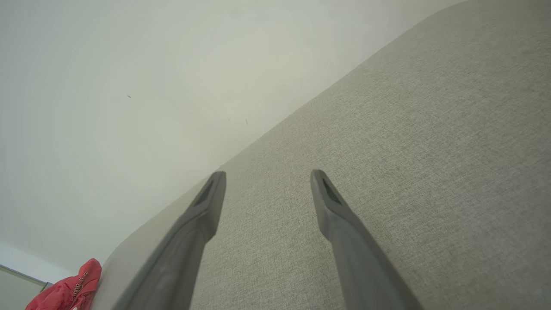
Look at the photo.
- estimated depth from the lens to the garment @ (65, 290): 398 millimetres
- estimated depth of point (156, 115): 574 millimetres
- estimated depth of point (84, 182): 680 millimetres
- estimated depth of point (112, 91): 533 millimetres
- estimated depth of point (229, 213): 301 millimetres
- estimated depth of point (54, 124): 567 millimetres
